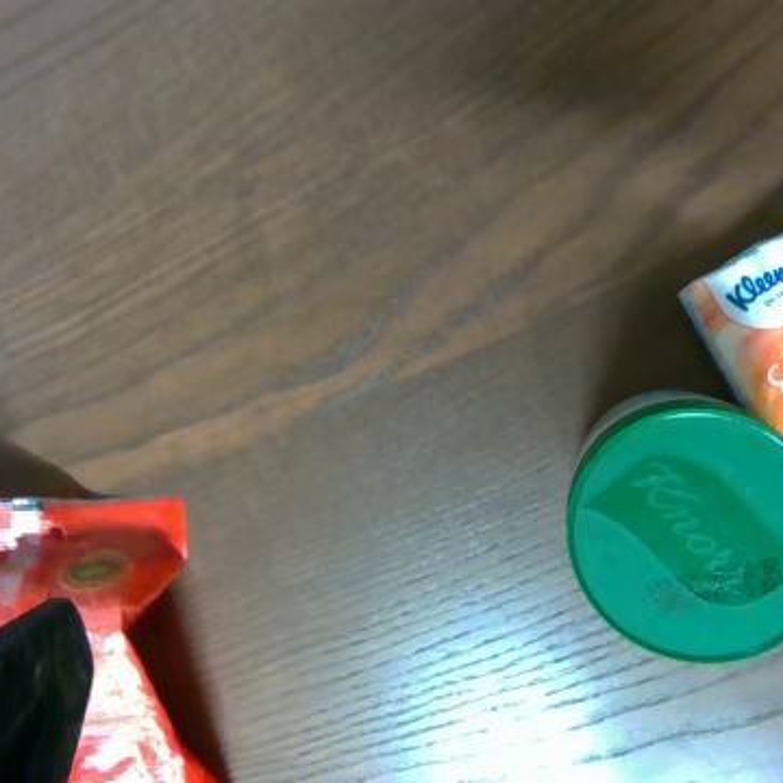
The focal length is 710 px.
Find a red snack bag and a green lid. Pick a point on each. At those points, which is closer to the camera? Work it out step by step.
Red snack bag: pixel (9, 553), depth ~ 30.9 cm
Green lid: pixel (701, 510), depth ~ 17.2 cm
Compare the depths: 17.2 < 30.9
Answer: green lid
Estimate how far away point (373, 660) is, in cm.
28.8
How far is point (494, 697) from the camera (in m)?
0.275
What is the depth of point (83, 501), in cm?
31.9
